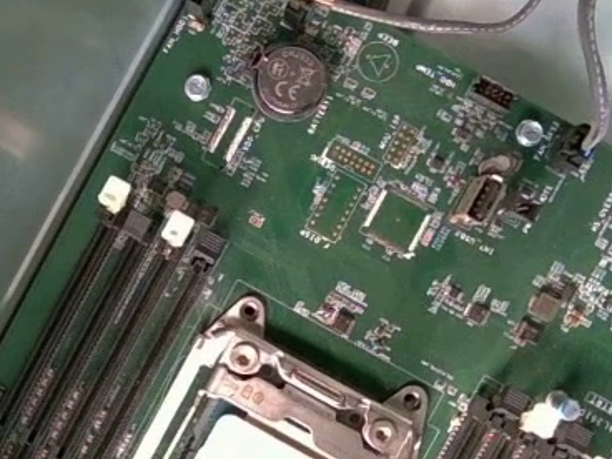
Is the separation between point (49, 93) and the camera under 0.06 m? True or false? False.
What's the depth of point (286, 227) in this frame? The camera is 0.201 m from point (286, 227).
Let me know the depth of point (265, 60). 0.195 m, roughly.
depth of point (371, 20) It's 0.206 m away.
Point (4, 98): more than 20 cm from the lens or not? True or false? False.
